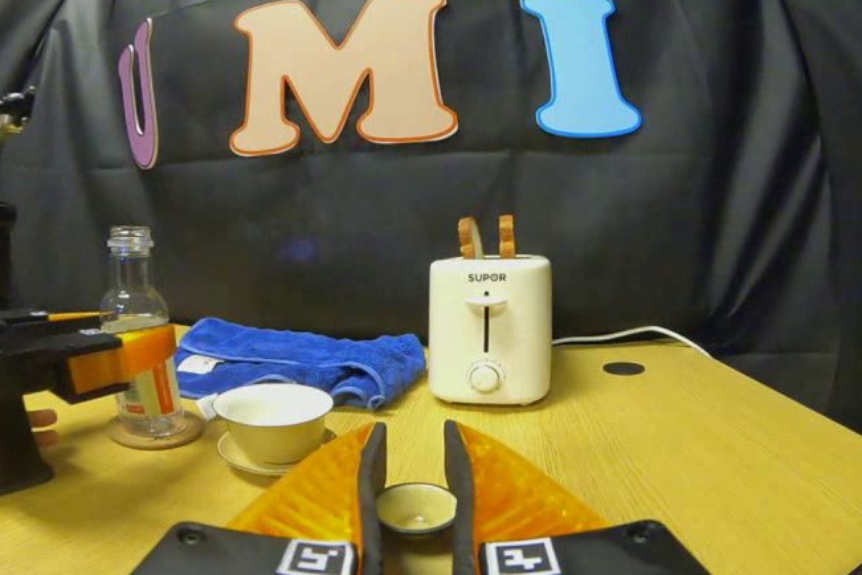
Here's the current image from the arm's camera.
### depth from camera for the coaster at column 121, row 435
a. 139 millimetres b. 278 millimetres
b. 278 millimetres

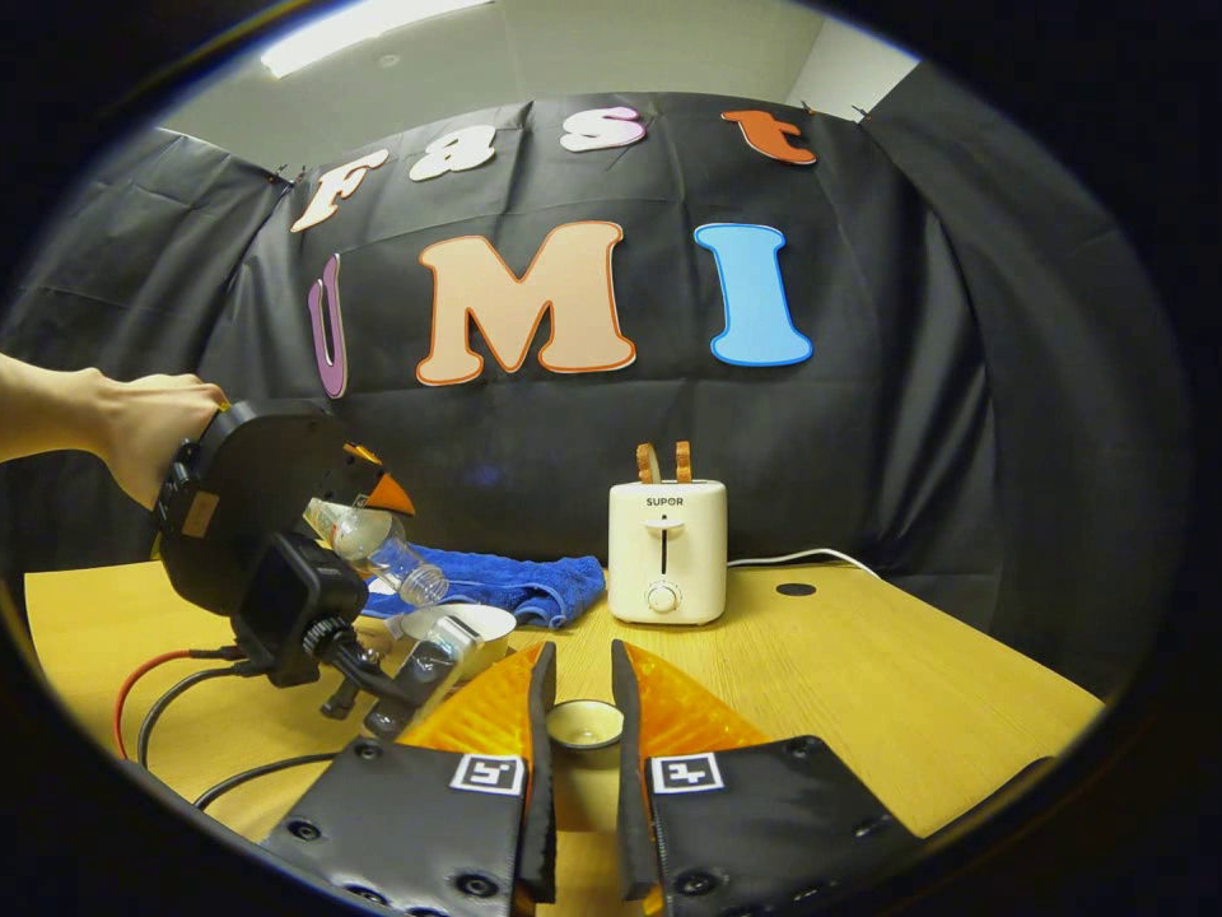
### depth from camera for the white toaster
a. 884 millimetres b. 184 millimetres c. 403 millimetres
c. 403 millimetres

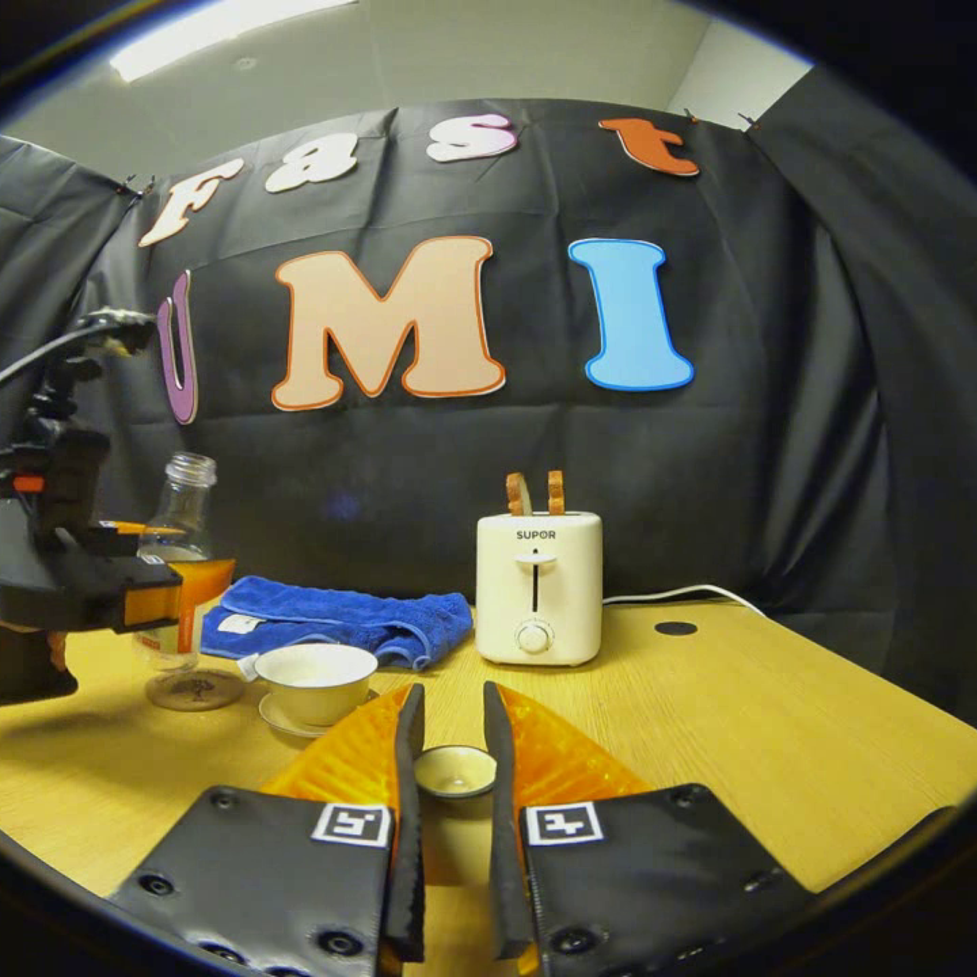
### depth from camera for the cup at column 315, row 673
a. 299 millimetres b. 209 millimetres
a. 299 millimetres

